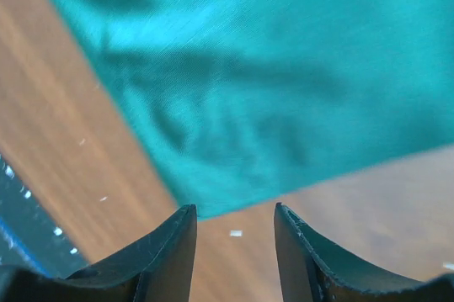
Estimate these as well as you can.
fingertips to the cloth at pixel (261, 82) along approach axis = 3 in
